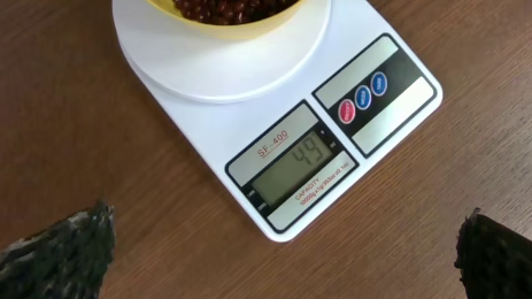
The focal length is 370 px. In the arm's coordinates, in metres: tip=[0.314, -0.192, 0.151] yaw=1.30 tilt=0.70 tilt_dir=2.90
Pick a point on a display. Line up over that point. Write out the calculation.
Display: at (285, 175)
Spot straight below the gripper: (294, 209)
Error right in the image ≈ -0.006 m
Error up in the image ≈ 0.021 m
Image right, in the arm's axes = (cos(yaw), sin(yaw)) = (cos(1.30), sin(1.30)) = (0.267, 0.964)
Image up, in the arm's axes = (-sin(yaw), cos(yaw)) = (-0.964, 0.267)
Move = error right × image right + error up × image up = -0.006 × (0.267, 0.964) + 0.021 × (-0.964, 0.267) = (-0.022, 0.000) m
Target = tip + move = (0.314, -0.192) + (-0.022, 0.000) = (0.292, -0.192) m
Length of the move = √((-0.022)² + 0.000²) = 0.022 m
Already lined up (within 0.02 m)? 0.022 ≥ 0.02, so no
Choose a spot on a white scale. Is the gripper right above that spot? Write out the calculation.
White scale: at (293, 104)
Spot straight below the gripper: (294, 209)
Error right in the image ≈ -0.002 m
Error up in the image ≈ 0.066 m
Image right, in the arm's axes = (cos(yaw), sin(yaw)) = (cos(1.30), sin(1.30)) = (0.267, 0.964)
Image up, in the arm's axes = (-sin(yaw), cos(yaw)) = (-0.964, 0.267)
Move = error right × image right + error up × image up = -0.002 × (0.267, 0.964) + 0.066 × (-0.964, 0.267) = (-0.064, 0.016) m
Target = tip + move = (0.314, -0.192) + (-0.064, 0.016) = (0.250, -0.176) m
Length of the move = √((-0.064)² + 0.016²) = 0.066 m
Lined up (within 0.02 m)? 0.066 ≥ 0.02, so no
